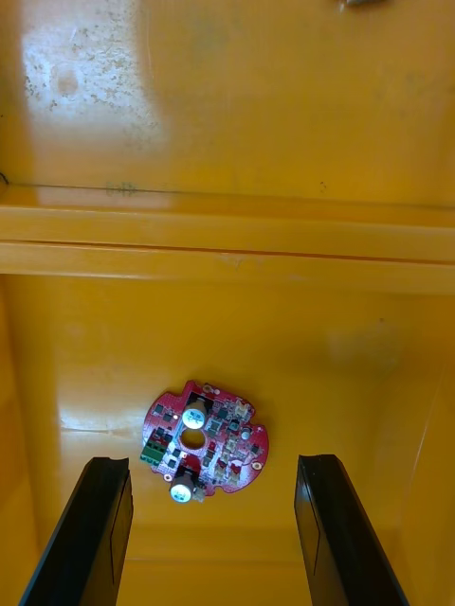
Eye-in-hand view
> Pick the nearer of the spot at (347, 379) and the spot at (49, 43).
spot at (49, 43)
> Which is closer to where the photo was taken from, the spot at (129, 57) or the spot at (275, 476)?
spot at (129, 57)
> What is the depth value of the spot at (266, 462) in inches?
11.3
